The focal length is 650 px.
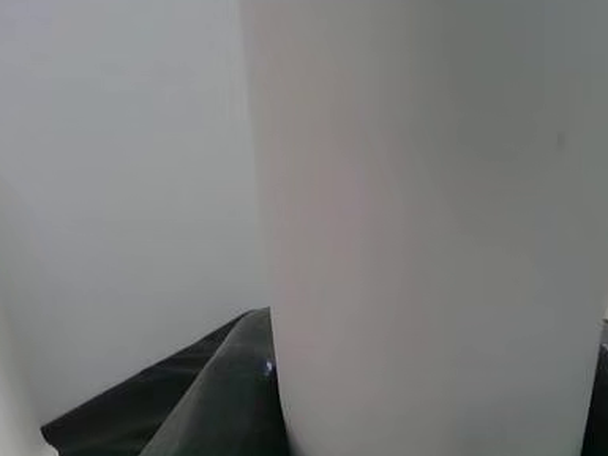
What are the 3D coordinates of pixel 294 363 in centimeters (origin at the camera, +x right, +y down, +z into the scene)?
(-0.1, 1.3, 6.0)

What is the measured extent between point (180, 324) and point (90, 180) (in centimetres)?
18.4

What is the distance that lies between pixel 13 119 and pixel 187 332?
0.28m

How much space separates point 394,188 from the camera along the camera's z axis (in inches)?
2.06

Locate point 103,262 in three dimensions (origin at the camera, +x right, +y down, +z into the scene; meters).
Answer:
(-0.176, 0.032, 0.581)

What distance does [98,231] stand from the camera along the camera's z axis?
0.57 metres

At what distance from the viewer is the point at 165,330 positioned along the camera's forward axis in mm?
651

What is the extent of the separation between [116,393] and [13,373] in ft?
0.63

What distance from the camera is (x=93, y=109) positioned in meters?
0.56

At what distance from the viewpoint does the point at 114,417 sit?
1.872 feet

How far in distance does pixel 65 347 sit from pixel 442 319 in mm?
549

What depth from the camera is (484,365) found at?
0.175 feet

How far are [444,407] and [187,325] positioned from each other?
64.4 cm

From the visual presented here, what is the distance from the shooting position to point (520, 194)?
52mm

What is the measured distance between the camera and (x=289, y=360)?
61 mm

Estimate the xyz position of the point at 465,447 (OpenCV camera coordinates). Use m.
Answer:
(0.014, 0.020, 0.055)

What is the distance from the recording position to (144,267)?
623 millimetres
